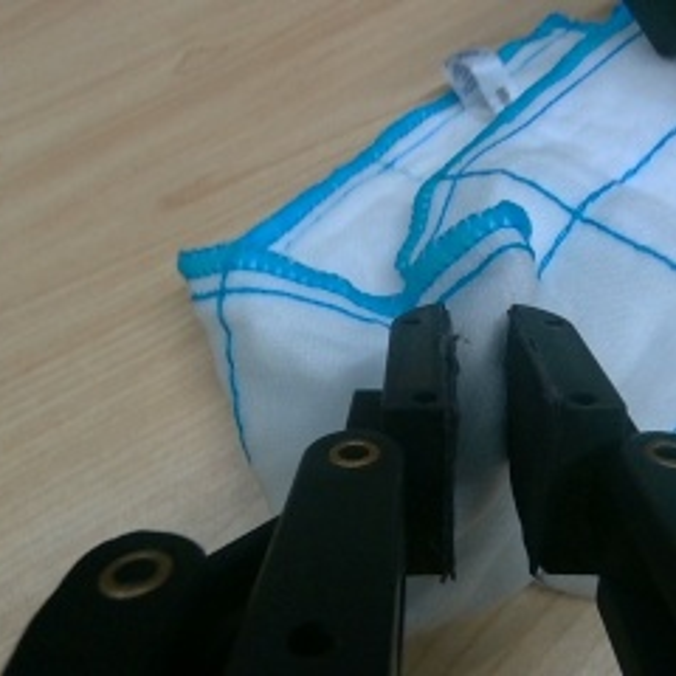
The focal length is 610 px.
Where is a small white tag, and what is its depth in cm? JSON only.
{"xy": [474, 71], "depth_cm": 18.4}
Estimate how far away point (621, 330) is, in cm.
13.7
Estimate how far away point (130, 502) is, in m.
0.138
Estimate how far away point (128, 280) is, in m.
0.169
